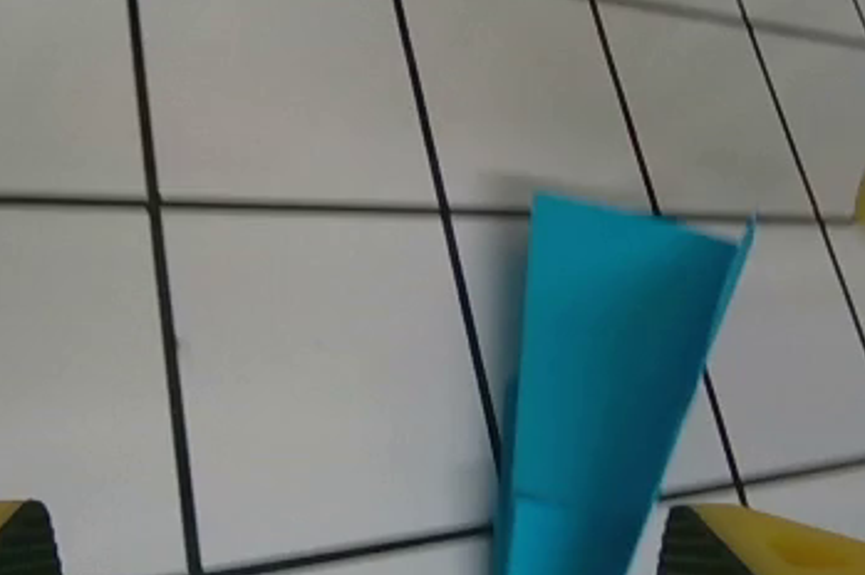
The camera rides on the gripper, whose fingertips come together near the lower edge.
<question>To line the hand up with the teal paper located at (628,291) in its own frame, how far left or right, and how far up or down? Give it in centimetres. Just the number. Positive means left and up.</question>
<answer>-9.3, -10.6</answer>
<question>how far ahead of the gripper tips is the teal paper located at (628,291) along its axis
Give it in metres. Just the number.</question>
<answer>0.215</answer>
